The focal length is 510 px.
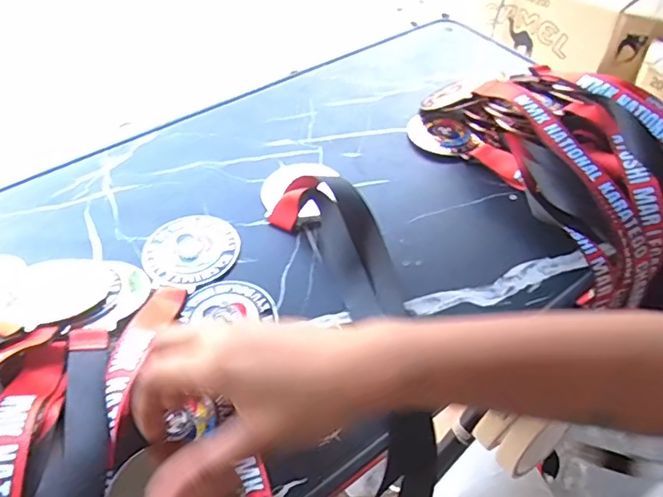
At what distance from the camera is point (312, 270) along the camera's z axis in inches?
16.56

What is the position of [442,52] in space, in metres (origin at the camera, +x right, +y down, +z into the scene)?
(0.144, -0.255, 0.672)

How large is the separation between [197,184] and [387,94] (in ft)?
0.82

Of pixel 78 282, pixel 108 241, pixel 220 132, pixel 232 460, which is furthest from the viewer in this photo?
pixel 220 132

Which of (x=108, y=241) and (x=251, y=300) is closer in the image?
(x=251, y=300)

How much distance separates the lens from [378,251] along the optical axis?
41.3cm

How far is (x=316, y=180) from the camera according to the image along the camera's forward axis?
0.43m

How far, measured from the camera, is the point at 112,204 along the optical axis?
466 millimetres

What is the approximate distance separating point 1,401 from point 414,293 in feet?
0.92

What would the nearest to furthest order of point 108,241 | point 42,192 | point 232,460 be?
point 232,460
point 108,241
point 42,192

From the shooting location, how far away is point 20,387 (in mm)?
307

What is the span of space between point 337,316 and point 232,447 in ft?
0.49

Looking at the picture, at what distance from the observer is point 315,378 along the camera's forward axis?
26.2 centimetres

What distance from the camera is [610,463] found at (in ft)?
1.42

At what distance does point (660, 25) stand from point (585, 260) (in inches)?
34.74

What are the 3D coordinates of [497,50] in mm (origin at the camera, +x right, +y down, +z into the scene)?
(211, -252, 655)

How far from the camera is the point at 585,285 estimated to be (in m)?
0.41

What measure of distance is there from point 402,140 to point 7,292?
37.2 cm

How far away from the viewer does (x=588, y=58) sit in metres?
1.15

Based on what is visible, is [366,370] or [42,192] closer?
[366,370]

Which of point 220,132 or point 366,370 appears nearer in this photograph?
point 366,370

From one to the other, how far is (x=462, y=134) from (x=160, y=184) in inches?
12.02

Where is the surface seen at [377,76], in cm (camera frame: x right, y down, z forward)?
(5.6, -20.9, 62.6)
